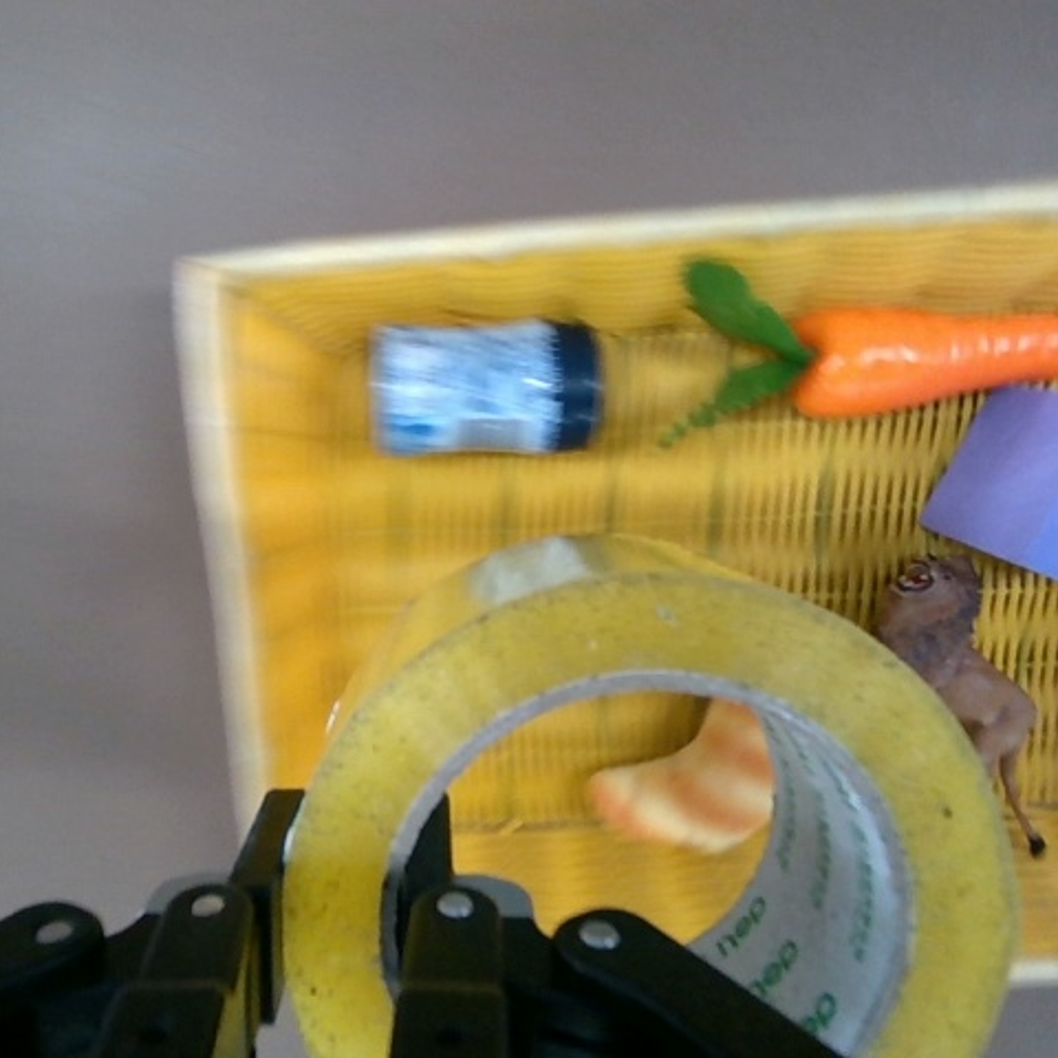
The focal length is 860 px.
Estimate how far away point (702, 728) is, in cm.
36.5
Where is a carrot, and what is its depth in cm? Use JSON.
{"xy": [847, 362], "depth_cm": 30.6}
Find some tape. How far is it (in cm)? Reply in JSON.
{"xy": [873, 924], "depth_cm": 13.3}
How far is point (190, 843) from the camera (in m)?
0.398
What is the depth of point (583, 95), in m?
0.327
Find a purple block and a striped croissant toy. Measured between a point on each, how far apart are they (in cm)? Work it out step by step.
Purple block: pixel (1023, 494), depth ≈ 30.2 cm
Striped croissant toy: pixel (702, 799), depth ≈ 35.5 cm
Gap across the image ≈ 15.8 cm
Depth gap = 35.5 - 30.2 = 5.3 cm
Total distance = √(gap across the image² + depth gap²) = √(15.8² + 5.3²) = 16.7 cm
